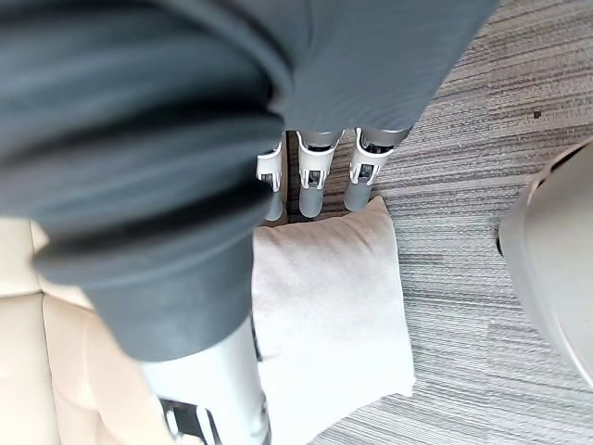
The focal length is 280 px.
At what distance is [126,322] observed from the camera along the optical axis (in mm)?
61

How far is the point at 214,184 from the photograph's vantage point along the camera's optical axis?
5.6 cm

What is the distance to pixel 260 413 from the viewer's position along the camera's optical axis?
0.082 metres

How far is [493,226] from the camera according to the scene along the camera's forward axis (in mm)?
491

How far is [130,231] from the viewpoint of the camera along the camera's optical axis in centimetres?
5.1

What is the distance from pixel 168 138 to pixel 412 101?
7.3 cm

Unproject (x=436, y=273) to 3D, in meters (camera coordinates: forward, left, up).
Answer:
(0.553, -0.290, -0.076)

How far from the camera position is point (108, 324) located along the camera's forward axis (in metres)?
0.064

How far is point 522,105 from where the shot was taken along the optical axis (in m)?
0.443

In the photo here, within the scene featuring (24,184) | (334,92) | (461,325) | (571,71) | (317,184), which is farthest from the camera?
(461,325)

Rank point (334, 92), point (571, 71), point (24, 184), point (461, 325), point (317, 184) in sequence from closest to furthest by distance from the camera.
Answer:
point (24, 184), point (334, 92), point (317, 184), point (571, 71), point (461, 325)

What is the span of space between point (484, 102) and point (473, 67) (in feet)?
0.203

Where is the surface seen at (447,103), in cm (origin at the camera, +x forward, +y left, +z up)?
(50.1, -28.2, 23.4)

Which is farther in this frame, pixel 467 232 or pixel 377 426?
pixel 377 426

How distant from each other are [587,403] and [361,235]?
1.521ft

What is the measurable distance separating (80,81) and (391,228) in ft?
1.842

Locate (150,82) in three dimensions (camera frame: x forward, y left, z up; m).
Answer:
(0.043, 0.021, 0.023)

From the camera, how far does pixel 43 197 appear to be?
4.6cm

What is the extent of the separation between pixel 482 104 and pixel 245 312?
1.893ft

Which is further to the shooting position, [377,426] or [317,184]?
[377,426]

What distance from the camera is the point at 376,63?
6.7cm

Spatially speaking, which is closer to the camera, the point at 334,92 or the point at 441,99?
the point at 334,92

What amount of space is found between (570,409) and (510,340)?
0.139m
